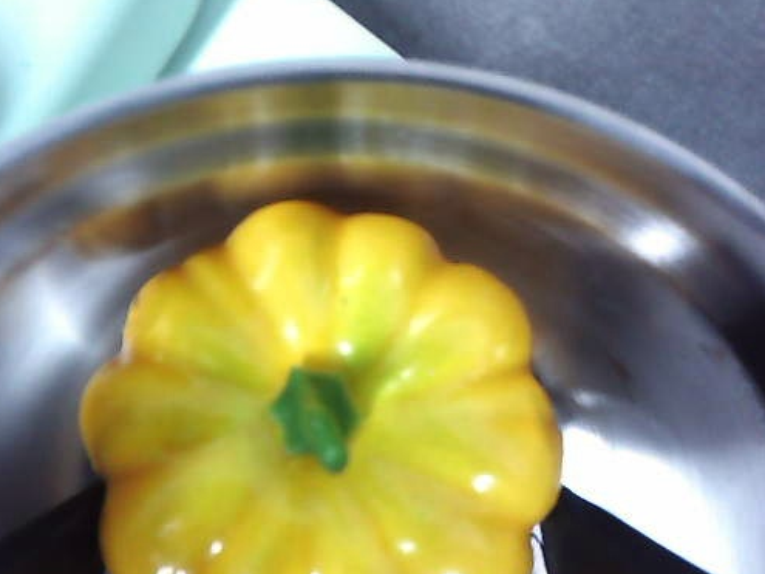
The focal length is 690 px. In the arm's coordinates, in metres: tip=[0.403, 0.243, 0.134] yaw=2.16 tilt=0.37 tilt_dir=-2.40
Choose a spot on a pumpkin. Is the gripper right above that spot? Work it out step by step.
Pumpkin: at (319, 449)
Where the gripper would land: (328, 504)
Gap right in the image ~ 0.000 m
Gap up in the image ~ 0.016 m
Image right, in the arm's axes = (cos(yaw), sin(yaw)) = (cos(2.16), sin(2.16)) = (-0.556, 0.831)
Image up, in the arm's axes = (-sin(yaw), cos(yaw)) = (-0.831, -0.556)
Move = gap right * image right + gap up * image up = 0.000 * (-0.556, 0.831) + 0.016 * (-0.831, -0.556) = (-0.013, -0.009) m
Goal = tip + move = (0.403, 0.243) + (-0.013, -0.009) = (0.390, 0.234) m
Length of the move = sqrt((-0.013)**2 + (-0.009)**2) = 0.016 m
Lined up (within 0.02 m)? 0.016 < 0.02, so yes
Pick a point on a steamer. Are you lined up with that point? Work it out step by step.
Steamer: at (682, 433)
Where the gripper would land: (328, 504)
Gap right in the image ~ 0.073 m
Gap up in the image ~ 0.010 m
Image right, in the arm's axes = (cos(yaw), sin(yaw)) = (cos(2.16), sin(2.16)) = (-0.556, 0.831)
Image up, in the arm's axes = (-sin(yaw), cos(yaw)) = (-0.831, -0.556)
Move = gap right * image right + gap up * image up = 0.073 * (-0.556, 0.831) + 0.010 * (-0.831, -0.556) = (-0.049, 0.055) m
Goal = tip + move = (0.403, 0.243) + (-0.049, 0.055) = (0.354, 0.298) m
Length of the move = sqrt((-0.049)**2 + 0.055**2) = 0.074 m
Lined up (within 0.02 m)? 0.074 >= 0.02, so no
